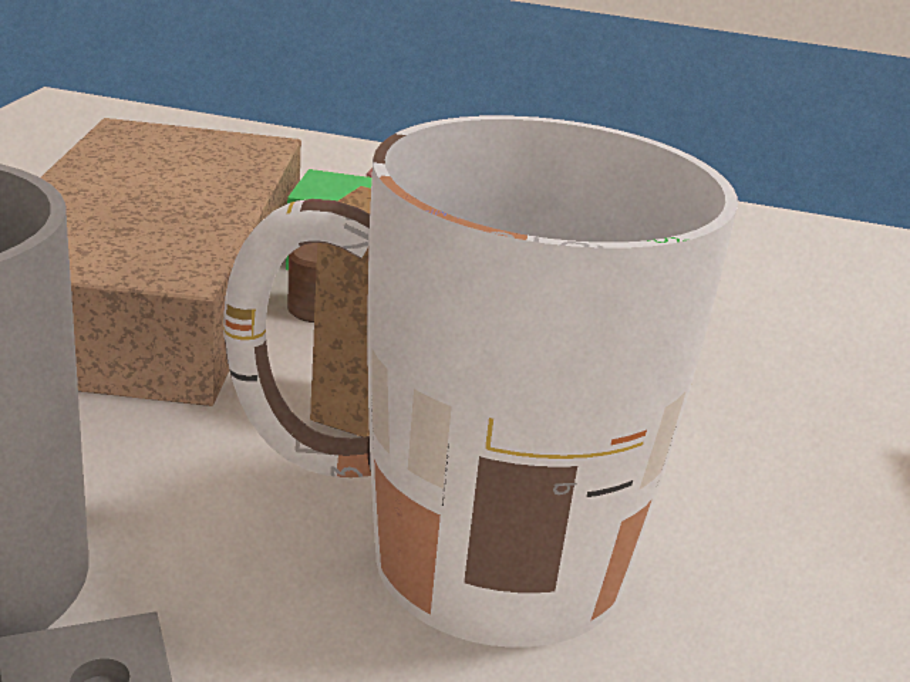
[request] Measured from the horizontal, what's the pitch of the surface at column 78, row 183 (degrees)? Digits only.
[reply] 0
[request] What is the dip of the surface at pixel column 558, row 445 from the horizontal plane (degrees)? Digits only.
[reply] 86
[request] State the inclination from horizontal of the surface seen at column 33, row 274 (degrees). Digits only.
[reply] 90
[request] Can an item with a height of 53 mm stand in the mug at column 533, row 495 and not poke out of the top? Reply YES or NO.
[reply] YES
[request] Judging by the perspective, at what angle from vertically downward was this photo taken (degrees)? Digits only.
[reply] 62
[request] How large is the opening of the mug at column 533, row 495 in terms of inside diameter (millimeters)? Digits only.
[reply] 74
